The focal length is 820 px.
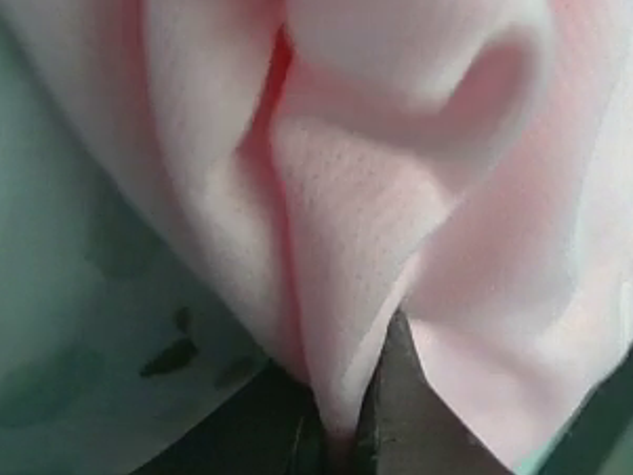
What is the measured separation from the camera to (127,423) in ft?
0.416

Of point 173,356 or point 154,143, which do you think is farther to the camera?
point 173,356

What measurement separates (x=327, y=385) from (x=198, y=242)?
0.023 meters

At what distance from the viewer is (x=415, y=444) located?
85mm

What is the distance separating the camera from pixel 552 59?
0.097 m

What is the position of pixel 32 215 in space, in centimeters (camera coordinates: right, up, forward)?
(-3.2, 0.3, 9.5)

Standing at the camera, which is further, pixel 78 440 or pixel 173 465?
pixel 78 440

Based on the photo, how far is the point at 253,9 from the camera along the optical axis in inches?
3.35

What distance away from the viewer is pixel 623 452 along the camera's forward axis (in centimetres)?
51.5

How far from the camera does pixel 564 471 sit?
1.312 feet

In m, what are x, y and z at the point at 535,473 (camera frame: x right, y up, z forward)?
(0.096, -0.104, 0.357)

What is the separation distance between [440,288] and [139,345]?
48 millimetres

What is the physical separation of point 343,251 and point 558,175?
0.131 feet

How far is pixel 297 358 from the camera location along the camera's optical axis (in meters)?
0.108

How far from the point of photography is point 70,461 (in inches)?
4.76

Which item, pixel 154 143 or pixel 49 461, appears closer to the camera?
pixel 154 143

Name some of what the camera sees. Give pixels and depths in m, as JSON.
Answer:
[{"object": "pink cloth", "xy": [514, 55], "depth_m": 0.087}]

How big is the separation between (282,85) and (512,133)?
2.7 cm
